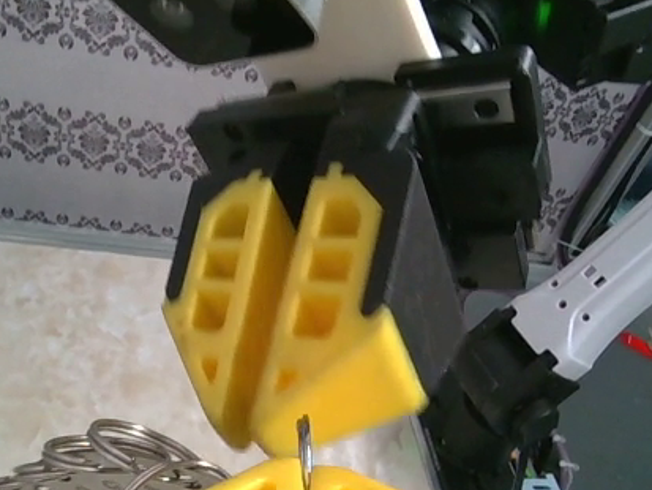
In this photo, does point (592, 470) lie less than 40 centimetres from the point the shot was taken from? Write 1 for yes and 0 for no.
0
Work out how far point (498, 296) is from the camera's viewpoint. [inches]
~29.1 inches.
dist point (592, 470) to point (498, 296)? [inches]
~8.7 inches.
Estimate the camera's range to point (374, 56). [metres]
~0.168 metres.
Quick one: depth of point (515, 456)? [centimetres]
~53.6 centimetres.
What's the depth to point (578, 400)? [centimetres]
~65.7 centimetres.
